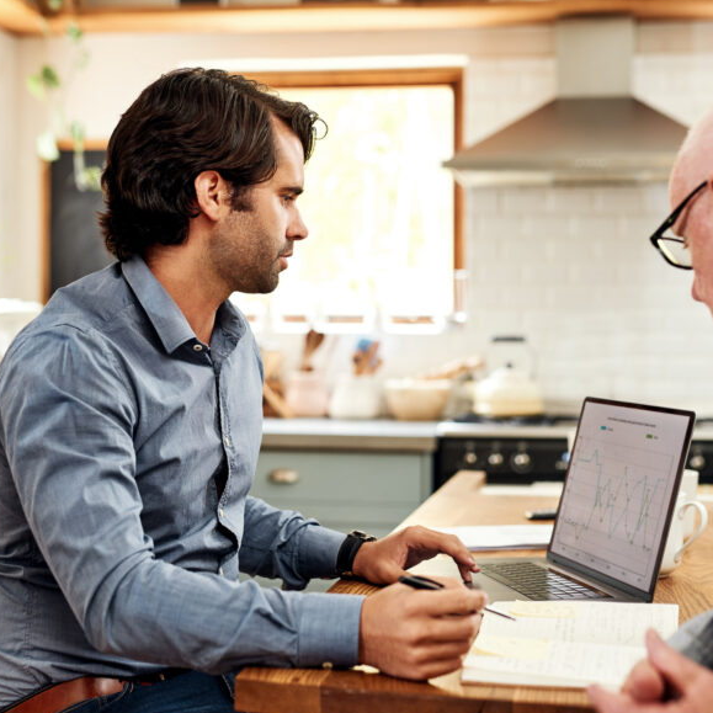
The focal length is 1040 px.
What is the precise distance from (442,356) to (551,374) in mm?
470

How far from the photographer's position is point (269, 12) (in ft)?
13.8

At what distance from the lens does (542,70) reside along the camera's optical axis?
4.41 metres

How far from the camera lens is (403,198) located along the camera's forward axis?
4666mm

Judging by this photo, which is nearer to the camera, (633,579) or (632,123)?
(633,579)

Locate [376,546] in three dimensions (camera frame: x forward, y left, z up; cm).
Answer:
(176, -3, -32)

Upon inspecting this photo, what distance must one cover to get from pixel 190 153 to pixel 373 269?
9.85 ft

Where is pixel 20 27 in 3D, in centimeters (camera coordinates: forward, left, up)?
(454, 146, 143)

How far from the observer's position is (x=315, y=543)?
1.86 metres

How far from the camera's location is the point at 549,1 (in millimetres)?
4086

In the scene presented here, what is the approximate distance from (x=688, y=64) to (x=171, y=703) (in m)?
3.70

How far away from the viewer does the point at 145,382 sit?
1.55 meters

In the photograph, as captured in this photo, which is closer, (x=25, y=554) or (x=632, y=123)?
(x=25, y=554)

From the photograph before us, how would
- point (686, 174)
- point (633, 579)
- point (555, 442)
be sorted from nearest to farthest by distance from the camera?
point (686, 174) → point (633, 579) → point (555, 442)

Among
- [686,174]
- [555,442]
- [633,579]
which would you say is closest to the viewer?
[686,174]

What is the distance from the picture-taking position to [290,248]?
1893 mm

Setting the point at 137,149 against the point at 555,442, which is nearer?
the point at 137,149

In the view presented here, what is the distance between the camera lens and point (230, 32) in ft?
14.8

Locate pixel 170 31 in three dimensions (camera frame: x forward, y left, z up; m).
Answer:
(4.45, 0.79, 1.39)

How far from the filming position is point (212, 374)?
1.72 m

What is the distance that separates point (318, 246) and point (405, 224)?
404mm

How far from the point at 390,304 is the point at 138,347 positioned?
3.12 metres

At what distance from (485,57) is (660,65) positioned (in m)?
0.73
